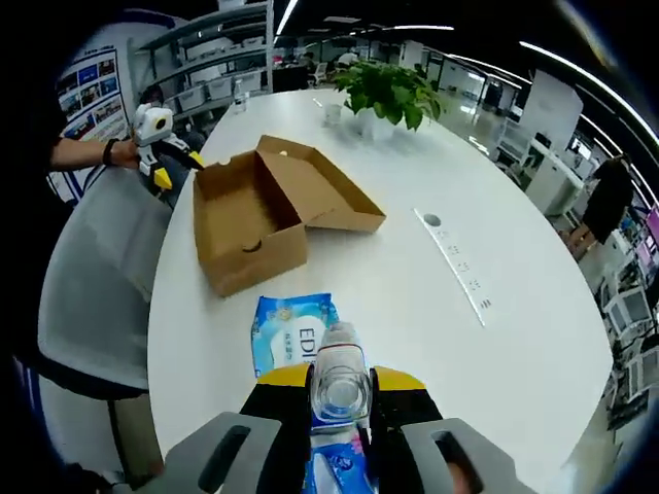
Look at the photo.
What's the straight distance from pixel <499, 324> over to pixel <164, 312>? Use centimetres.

About 59.8 cm.

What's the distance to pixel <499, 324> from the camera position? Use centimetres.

That's 30.9 cm.

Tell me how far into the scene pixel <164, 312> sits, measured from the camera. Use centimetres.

The depth is 28.1 cm.

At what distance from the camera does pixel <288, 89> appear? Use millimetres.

Roughly 2003 mm.

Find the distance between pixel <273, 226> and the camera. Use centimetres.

Looks like 40.0 cm.

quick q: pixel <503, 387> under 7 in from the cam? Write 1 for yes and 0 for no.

0

